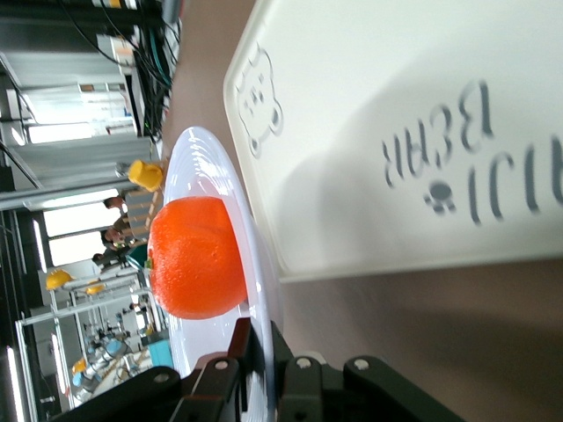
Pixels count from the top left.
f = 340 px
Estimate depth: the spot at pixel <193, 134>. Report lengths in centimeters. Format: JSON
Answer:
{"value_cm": 20.1}
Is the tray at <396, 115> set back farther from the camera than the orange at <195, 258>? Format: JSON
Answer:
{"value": true}
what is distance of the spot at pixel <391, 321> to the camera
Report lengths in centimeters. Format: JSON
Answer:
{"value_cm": 26.0}
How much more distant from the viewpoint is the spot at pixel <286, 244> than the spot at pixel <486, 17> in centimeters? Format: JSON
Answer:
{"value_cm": 23.4}
